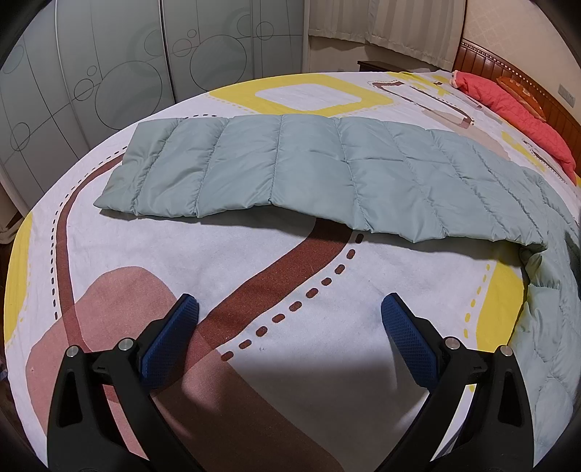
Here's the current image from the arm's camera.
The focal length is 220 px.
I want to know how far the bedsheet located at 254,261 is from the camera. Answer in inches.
approx. 4.6 inches
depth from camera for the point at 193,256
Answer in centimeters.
approx. 11.8 centimeters
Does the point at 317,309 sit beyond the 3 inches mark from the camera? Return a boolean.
true
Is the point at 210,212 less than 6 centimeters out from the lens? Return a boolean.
false
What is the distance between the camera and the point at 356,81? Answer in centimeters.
approx. 37.5 centimeters
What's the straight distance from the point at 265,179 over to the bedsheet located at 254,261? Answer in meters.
approx. 0.047 meters
